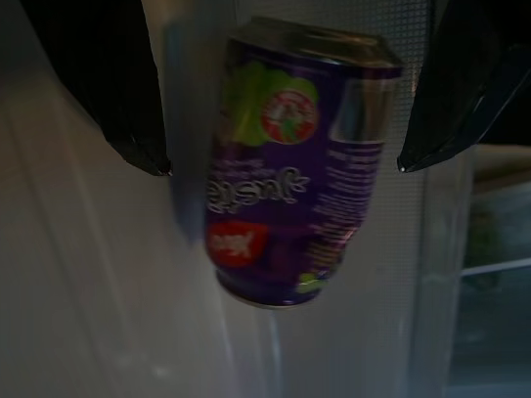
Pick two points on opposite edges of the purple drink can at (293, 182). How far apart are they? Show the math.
Physical span ~ 8.7 cm
Opposite edges: (273, 306), (319, 28)
Span in the image = sqrt((319 - 273)**2 + (306 - 28)**2) = 282 px
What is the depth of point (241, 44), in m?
0.106
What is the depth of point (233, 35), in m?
0.110
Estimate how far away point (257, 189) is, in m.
0.119
